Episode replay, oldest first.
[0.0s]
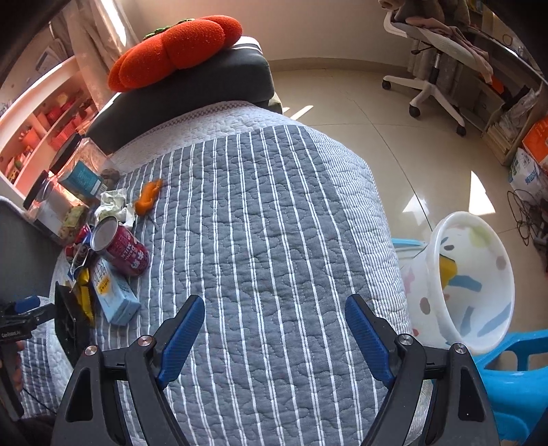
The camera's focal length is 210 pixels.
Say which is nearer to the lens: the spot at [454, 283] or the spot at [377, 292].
the spot at [377, 292]
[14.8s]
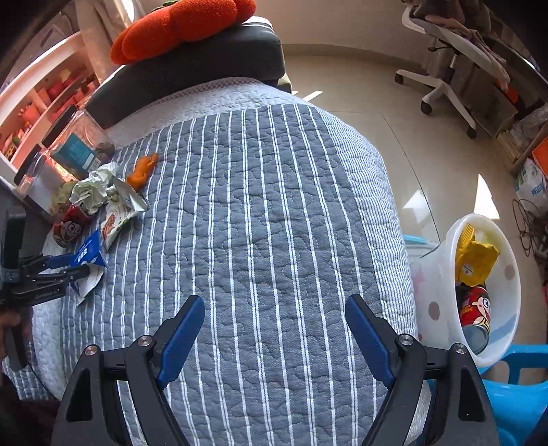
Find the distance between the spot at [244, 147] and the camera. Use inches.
approximately 10.8 inches
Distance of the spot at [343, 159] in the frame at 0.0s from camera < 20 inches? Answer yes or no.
yes
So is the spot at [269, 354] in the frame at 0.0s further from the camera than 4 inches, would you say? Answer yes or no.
yes
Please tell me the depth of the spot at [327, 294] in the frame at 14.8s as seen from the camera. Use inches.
approximately 7.8 inches
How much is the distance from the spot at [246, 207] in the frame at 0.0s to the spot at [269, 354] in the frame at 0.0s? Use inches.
approximately 7.3 inches
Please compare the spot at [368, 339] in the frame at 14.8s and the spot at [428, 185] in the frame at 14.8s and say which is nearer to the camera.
the spot at [368, 339] in the frame at 14.8s
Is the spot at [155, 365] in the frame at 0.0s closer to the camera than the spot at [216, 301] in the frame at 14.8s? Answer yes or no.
yes
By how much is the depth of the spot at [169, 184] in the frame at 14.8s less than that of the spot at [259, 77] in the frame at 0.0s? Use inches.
4.3 inches
